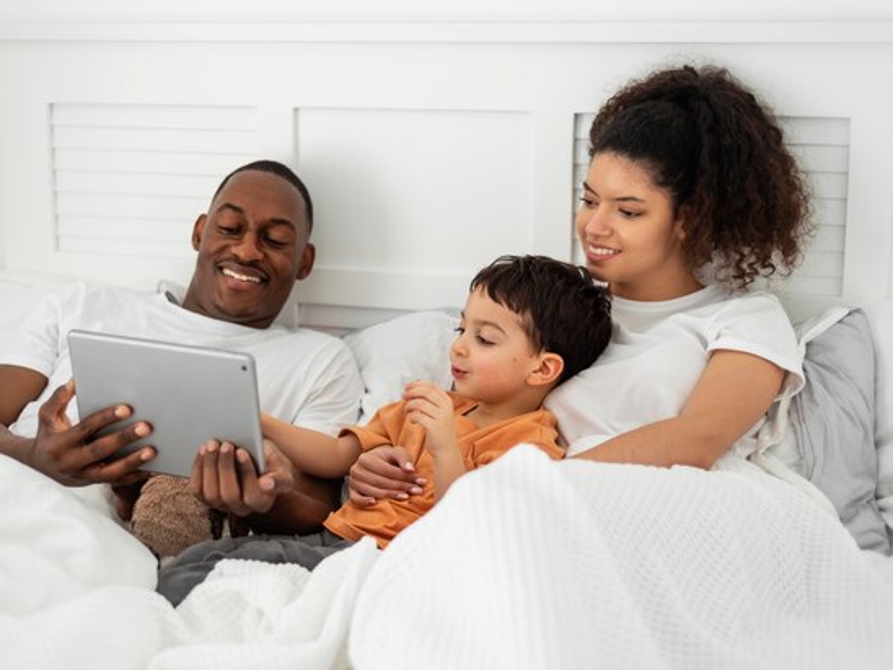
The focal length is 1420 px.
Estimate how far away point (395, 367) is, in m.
2.16
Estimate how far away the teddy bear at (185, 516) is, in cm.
187.2
